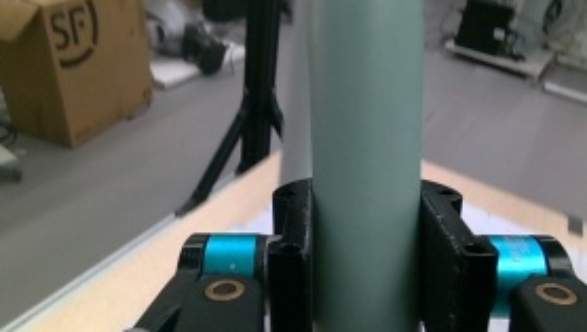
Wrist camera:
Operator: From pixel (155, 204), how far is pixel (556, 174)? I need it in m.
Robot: 1.711 m
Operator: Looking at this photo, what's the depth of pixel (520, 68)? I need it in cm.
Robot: 301.7 cm
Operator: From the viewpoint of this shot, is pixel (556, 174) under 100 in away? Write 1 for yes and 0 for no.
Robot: 1
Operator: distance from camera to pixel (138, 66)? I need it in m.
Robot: 2.053 m
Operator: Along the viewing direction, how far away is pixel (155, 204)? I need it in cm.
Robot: 158.2 cm
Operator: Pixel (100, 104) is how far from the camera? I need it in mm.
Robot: 1888 mm
